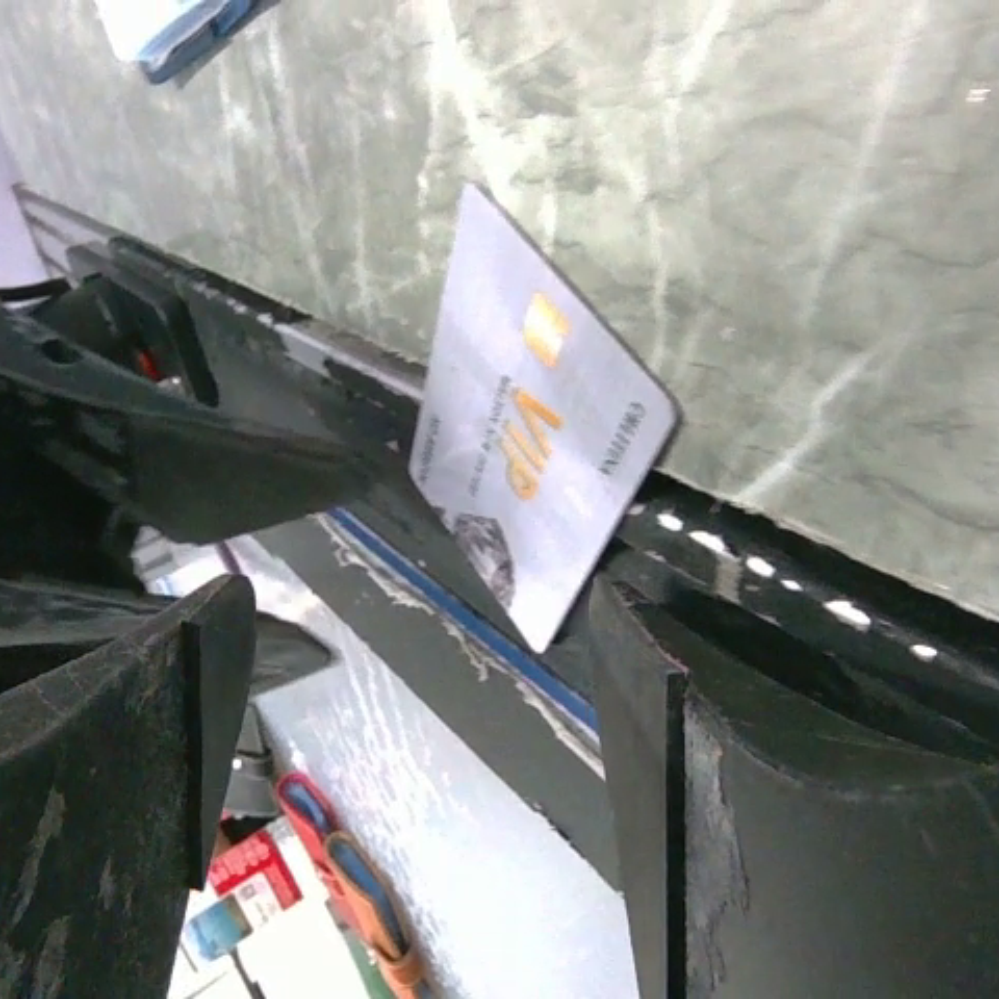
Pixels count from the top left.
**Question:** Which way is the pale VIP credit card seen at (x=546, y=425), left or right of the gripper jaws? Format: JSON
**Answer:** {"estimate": "right"}

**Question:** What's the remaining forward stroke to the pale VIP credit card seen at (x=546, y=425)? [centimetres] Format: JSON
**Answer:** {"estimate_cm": 3}

